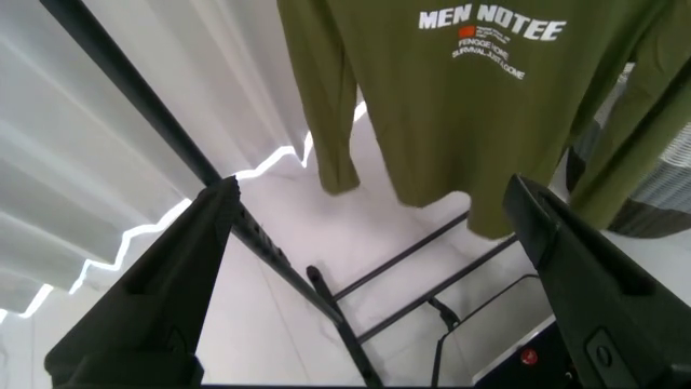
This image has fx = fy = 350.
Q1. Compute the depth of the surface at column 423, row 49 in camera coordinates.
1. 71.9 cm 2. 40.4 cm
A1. 2.

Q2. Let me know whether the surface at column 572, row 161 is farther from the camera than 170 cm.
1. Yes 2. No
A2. 2.

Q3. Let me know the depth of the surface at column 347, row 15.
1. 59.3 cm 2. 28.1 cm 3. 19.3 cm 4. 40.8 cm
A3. 4.

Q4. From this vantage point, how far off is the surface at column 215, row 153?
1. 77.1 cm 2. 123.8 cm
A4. 2.

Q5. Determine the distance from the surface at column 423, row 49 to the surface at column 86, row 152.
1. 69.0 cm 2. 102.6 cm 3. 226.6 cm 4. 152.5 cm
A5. 2.

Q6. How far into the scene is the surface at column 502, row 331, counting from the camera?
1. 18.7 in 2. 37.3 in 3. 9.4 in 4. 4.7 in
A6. 2.

